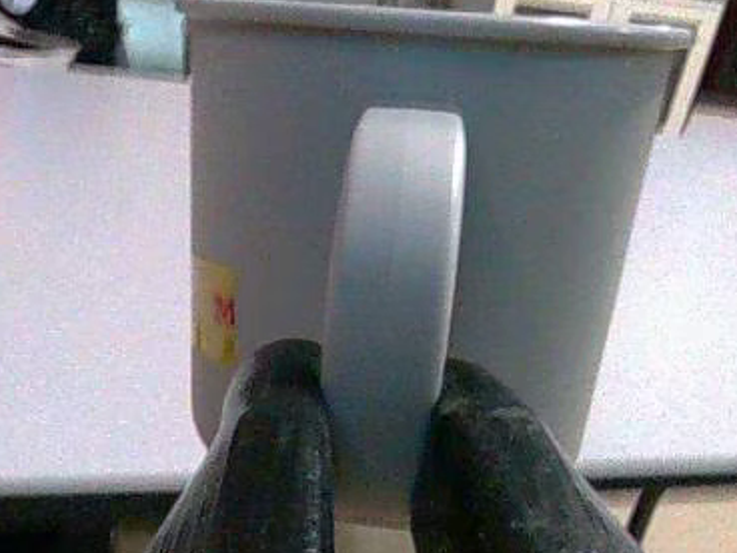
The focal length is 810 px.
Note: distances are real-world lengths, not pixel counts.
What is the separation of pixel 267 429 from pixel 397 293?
0.74 inches

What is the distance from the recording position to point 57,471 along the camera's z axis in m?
0.258

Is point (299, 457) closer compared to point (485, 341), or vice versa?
point (299, 457)

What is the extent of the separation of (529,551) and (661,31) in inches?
3.12

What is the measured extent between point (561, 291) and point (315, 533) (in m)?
0.068

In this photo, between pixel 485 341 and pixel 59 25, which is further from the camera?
pixel 59 25

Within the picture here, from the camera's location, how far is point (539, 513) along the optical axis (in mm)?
65

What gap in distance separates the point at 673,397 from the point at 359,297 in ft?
1.104

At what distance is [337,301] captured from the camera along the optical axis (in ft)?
0.270

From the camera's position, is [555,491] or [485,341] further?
[485,341]

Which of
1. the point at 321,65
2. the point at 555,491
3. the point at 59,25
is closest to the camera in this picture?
the point at 555,491

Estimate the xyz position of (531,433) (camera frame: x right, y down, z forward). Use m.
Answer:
(0.015, 0.015, 0.076)

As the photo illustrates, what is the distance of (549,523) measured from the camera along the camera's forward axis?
0.208ft

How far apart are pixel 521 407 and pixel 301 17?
55 mm

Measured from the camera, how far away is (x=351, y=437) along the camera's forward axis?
0.085m

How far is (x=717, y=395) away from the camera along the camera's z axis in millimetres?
386

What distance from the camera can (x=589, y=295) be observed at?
0.124 m

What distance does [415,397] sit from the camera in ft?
0.271

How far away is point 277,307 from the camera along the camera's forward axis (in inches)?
4.60

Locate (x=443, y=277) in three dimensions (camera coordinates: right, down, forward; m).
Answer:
(0.007, 0.000, 0.082)

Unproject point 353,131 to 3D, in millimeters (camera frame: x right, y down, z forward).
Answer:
(-2, -18, 102)

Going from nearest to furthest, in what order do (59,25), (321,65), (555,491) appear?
(555,491)
(321,65)
(59,25)

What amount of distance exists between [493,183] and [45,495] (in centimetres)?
20.8
